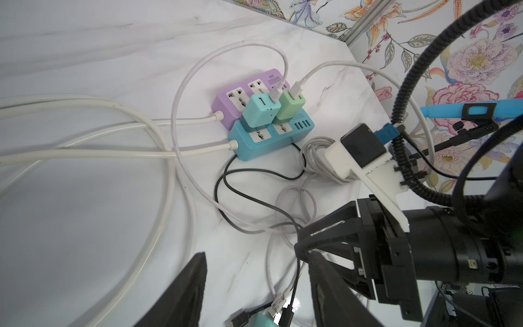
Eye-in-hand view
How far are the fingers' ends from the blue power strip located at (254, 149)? Around 6.5 inches.
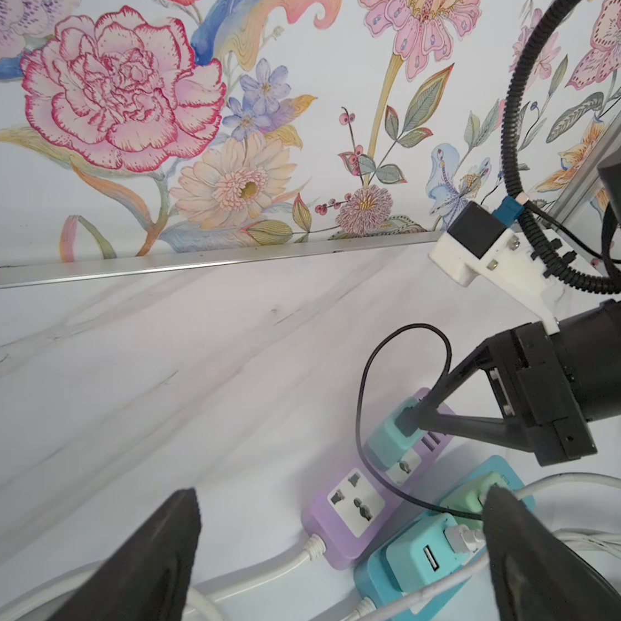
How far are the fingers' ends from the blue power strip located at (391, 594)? Around 7.8 inches.
